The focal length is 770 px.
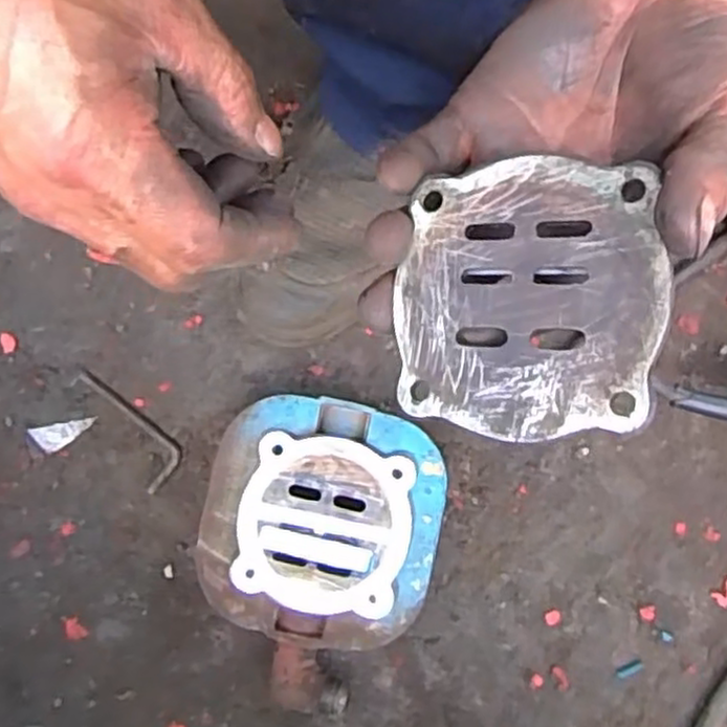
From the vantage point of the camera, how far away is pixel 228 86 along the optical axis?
0.763 feet

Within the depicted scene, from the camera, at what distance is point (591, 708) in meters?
0.420

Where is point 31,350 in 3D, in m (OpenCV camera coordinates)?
(-0.198, -0.008, 0.462)

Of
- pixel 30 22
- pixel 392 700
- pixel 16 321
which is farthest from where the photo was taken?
pixel 16 321

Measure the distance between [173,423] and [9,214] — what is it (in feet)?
0.556

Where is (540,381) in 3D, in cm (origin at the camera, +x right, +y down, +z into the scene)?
(5.3, 0.6, 23.2)

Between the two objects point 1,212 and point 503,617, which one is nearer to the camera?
point 503,617

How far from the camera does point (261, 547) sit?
1.280 feet

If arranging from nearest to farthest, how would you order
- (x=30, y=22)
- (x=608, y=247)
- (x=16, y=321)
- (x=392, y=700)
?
(x=30, y=22) → (x=608, y=247) → (x=392, y=700) → (x=16, y=321)

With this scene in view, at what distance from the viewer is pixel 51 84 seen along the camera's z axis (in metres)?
0.198

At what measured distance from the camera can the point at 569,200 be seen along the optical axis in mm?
233

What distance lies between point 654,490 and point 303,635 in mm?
215

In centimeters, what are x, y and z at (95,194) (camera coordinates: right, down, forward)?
(-7.3, -4.6, 21.3)

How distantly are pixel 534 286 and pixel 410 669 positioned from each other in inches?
10.64

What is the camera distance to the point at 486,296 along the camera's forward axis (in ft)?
0.792

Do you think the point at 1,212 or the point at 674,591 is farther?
the point at 1,212

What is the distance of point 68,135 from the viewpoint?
20.1 cm

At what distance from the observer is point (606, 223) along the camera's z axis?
228mm

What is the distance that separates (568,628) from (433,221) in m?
0.278

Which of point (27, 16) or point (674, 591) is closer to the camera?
point (27, 16)

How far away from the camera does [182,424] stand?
45.5 centimetres

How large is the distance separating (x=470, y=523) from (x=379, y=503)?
0.075 m

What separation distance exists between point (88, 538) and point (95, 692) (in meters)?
0.082
